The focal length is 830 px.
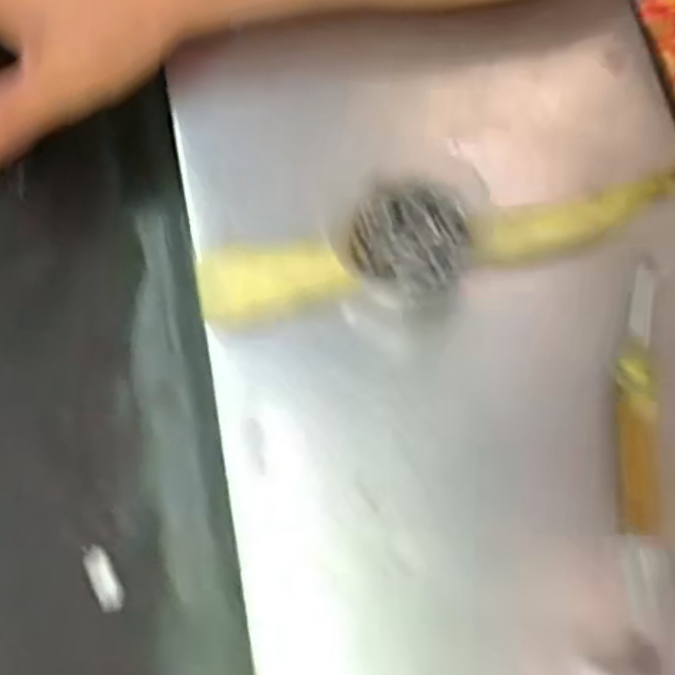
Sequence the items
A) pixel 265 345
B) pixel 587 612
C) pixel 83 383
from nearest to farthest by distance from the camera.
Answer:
pixel 587 612 → pixel 265 345 → pixel 83 383

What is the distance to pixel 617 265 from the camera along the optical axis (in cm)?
34.5

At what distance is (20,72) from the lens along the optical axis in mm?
361

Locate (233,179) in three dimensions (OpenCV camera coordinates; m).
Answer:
(-0.047, -0.071, 0.374)

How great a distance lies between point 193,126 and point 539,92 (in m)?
0.161

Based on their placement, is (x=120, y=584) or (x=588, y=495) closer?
(x=588, y=495)

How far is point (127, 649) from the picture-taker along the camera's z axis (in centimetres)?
36.9

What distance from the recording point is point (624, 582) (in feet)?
1.053

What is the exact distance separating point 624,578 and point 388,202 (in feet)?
0.571

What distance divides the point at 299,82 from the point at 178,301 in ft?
0.396

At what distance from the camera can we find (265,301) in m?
0.361

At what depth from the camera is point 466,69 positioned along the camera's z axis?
388 mm

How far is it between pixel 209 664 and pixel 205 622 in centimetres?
1.7

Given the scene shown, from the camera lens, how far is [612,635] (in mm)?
318

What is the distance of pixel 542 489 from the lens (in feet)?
1.093

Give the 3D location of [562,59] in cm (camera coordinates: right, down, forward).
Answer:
(10.6, -13.1, 38.1)

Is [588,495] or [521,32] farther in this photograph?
[521,32]

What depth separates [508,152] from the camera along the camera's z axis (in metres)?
0.372

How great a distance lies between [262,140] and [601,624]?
0.820 ft

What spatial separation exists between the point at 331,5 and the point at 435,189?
11.1cm

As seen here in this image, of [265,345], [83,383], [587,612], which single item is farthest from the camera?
[83,383]

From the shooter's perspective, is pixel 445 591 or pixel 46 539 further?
pixel 46 539

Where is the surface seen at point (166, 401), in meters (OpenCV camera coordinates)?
(-0.080, 0.030, 0.398)
